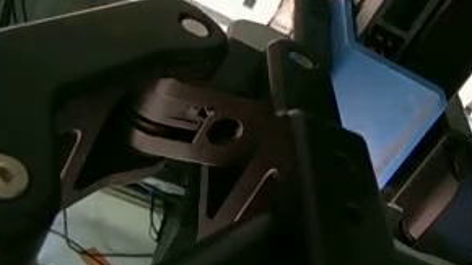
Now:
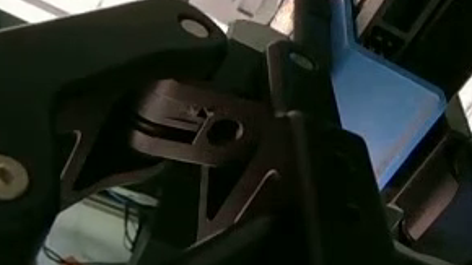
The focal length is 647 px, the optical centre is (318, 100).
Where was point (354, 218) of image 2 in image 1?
on the gripper
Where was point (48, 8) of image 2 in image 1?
out of view
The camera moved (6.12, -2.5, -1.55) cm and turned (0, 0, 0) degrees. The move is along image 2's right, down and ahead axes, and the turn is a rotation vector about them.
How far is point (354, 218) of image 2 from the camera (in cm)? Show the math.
Same point in image 1: it moves with the camera, so can't triangulate
Depth by eye ≈ 8.2 cm
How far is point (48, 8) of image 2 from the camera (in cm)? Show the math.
Same point in image 1: out of view, so can't triangulate
Depth by eye ≈ 49.0 cm
